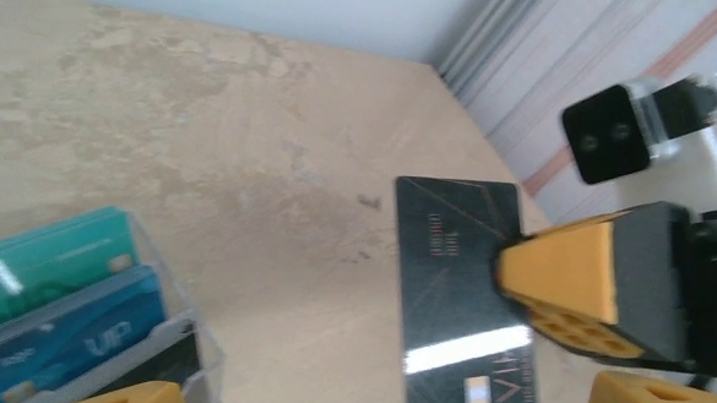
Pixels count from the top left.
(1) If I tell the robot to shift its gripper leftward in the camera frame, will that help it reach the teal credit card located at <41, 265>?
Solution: Yes.
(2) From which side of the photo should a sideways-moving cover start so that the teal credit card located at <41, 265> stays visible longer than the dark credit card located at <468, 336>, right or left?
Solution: Right.
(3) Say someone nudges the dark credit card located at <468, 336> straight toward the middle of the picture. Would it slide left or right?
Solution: Left.
